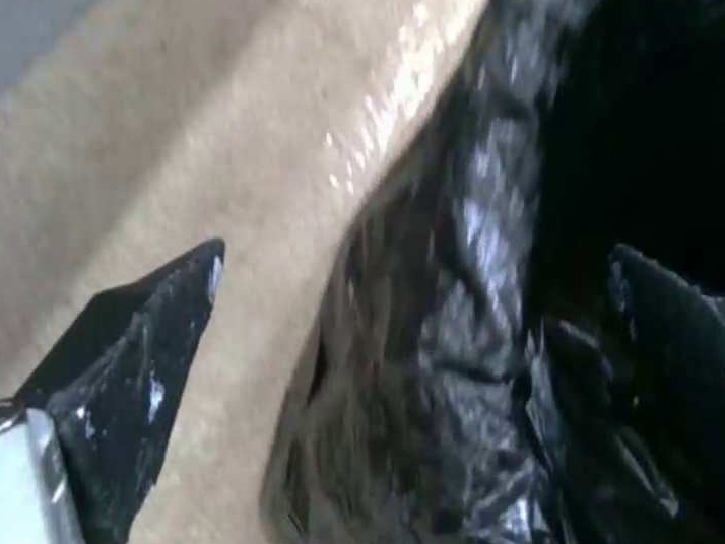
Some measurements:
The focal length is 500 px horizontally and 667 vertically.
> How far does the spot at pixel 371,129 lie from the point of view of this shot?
38.1 cm.
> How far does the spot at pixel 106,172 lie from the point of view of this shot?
34.9 cm.
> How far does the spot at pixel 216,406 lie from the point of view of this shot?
32.0 cm.
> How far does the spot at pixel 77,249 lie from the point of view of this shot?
33.7 cm.
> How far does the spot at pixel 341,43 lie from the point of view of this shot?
39.7 cm.
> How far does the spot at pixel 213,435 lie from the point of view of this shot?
31.4 cm.
